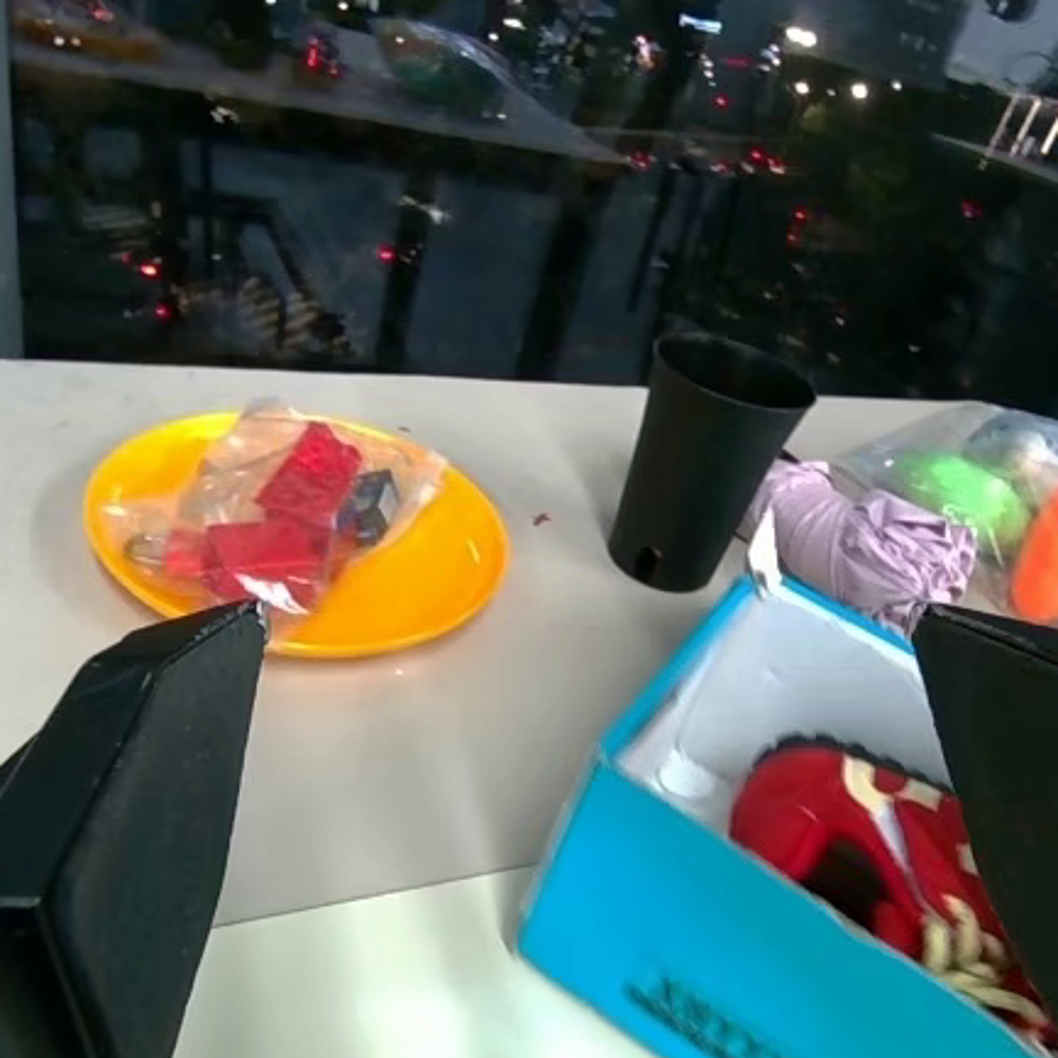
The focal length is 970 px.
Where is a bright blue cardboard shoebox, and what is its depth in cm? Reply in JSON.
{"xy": [656, 922], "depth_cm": 23.9}
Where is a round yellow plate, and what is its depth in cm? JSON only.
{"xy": [401, 597], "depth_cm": 40.5}
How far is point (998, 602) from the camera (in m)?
0.516
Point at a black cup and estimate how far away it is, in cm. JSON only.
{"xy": [726, 404], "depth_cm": 41.5}
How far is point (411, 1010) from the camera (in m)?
0.267
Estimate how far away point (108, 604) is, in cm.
37.2
